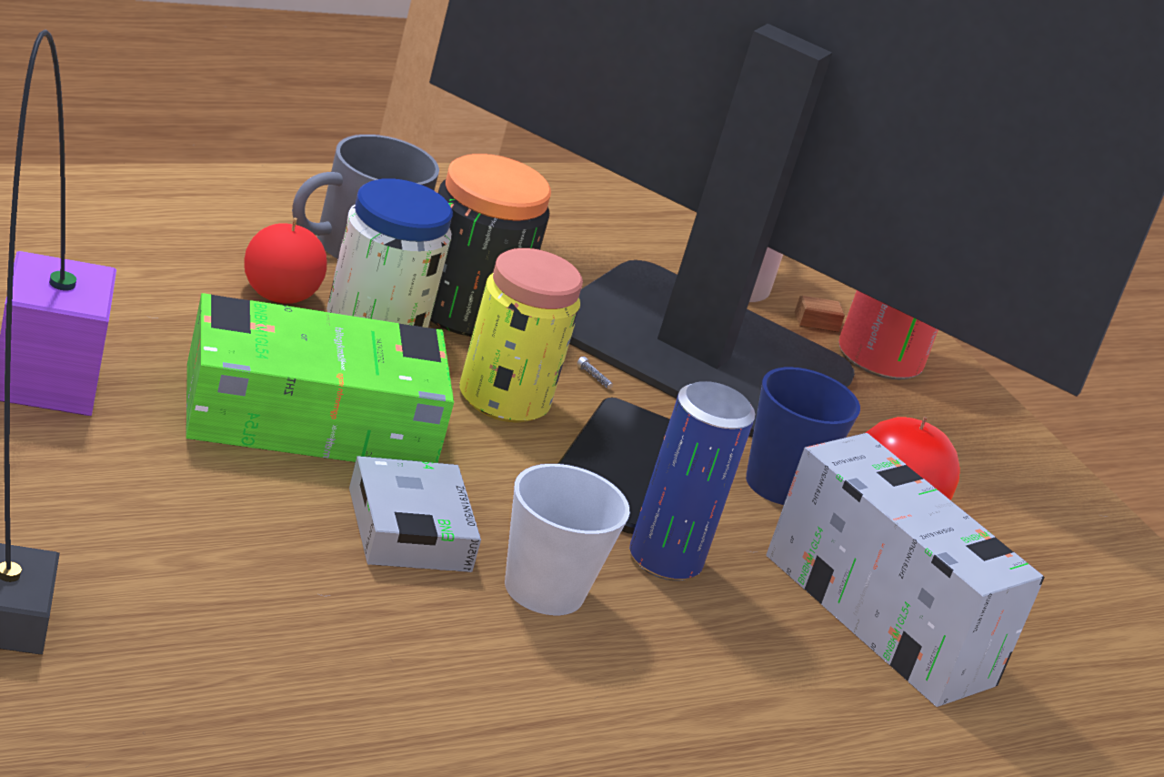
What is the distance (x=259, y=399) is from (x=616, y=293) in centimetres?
41.9

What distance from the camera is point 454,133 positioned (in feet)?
11.441

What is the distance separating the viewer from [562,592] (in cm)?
157.8

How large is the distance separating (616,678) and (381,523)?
7.21 inches

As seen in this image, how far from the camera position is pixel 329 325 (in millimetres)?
1713

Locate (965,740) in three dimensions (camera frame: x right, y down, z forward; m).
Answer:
(0.251, 0.230, 1.590)

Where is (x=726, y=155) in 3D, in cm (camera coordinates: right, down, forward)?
(10.9, -17.7, 184.0)

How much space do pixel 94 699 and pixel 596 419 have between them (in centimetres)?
51.6

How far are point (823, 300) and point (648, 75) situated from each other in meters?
0.277

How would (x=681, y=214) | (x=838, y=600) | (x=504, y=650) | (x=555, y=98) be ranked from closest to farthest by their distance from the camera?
(x=504, y=650) < (x=838, y=600) < (x=555, y=98) < (x=681, y=214)

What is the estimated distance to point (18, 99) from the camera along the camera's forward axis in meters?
4.051

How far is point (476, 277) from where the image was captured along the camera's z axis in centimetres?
184.1

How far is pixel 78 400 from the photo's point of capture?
164.1cm

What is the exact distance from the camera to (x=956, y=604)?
1.585 metres

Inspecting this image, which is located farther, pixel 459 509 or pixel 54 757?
pixel 459 509

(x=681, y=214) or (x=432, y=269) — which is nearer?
(x=432, y=269)

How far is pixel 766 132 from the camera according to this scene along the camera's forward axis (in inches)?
71.54
